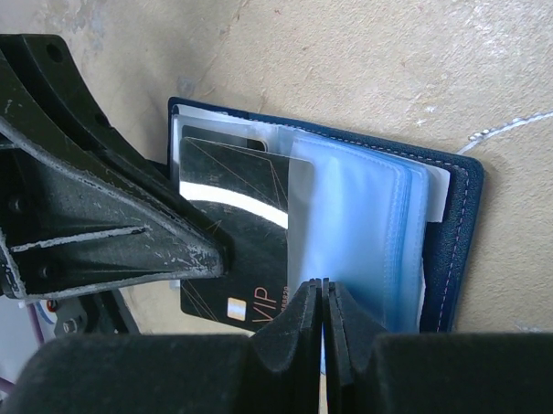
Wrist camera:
What is the separation between the fingertips and the card holder at pixel (449, 233)?
About 5.3 centimetres

